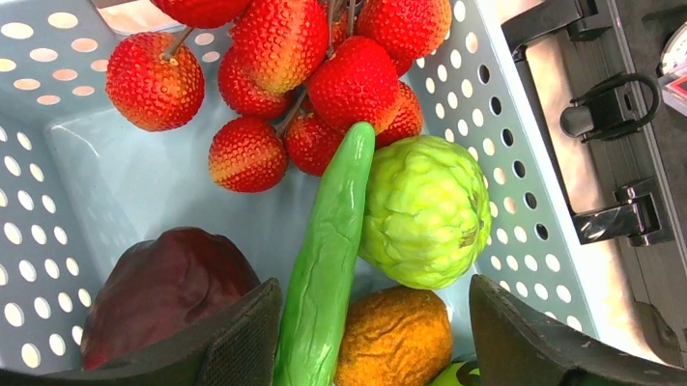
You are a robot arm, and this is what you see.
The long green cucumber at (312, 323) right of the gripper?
Nope.
